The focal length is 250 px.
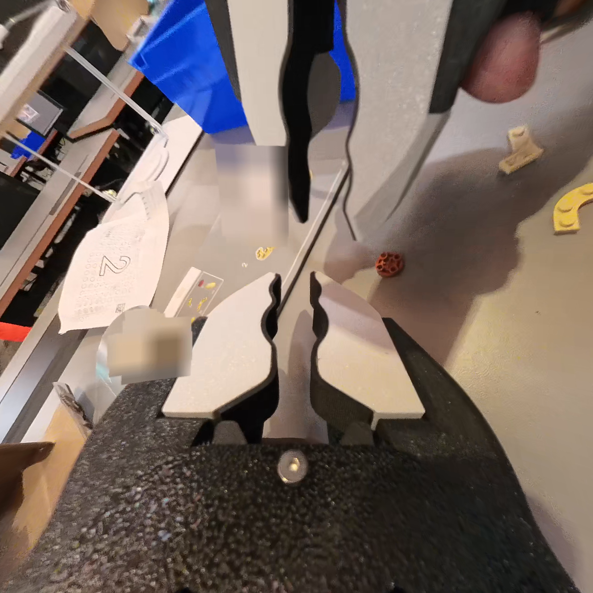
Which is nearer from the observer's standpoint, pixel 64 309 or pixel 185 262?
pixel 185 262

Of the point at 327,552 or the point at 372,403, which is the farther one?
the point at 372,403

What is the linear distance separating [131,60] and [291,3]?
1.058 feet

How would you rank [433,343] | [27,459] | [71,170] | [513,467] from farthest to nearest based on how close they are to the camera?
[71,170]
[27,459]
[433,343]
[513,467]

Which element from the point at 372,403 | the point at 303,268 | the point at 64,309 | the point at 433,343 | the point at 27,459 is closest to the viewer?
the point at 372,403

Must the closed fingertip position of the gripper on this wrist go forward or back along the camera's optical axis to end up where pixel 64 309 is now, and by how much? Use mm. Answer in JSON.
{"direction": "forward", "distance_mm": 160}

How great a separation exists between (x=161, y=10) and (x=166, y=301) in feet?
7.840

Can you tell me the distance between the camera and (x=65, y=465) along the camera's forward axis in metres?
0.228

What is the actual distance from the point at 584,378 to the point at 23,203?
281.3 cm

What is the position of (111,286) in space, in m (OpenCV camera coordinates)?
(-0.222, -0.012, 0.298)

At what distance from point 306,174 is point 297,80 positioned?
0.034 meters

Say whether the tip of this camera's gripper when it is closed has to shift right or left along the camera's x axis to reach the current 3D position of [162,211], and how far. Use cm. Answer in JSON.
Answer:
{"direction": "left", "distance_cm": 16.1}

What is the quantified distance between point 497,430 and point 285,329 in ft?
0.390

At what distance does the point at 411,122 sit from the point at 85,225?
190.0 centimetres

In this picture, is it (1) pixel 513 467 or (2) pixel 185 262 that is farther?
(2) pixel 185 262

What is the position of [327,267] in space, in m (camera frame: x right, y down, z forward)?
(0.022, -0.020, 0.175)

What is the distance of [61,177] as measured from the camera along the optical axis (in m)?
1.470

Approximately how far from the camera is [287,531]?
0.135ft

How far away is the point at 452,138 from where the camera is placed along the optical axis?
0.163 m

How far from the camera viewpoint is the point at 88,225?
57.99 inches

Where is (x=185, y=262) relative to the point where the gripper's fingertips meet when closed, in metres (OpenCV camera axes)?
(-0.116, -0.025, 0.120)

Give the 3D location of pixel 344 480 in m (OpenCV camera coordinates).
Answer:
(0.009, 0.035, 0.047)

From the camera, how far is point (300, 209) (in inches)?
4.90

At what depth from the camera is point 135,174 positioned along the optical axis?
43.7 centimetres

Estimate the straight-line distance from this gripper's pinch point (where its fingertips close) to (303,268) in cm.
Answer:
4.3

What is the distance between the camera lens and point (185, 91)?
0.289m

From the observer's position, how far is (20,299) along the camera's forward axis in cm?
121.5
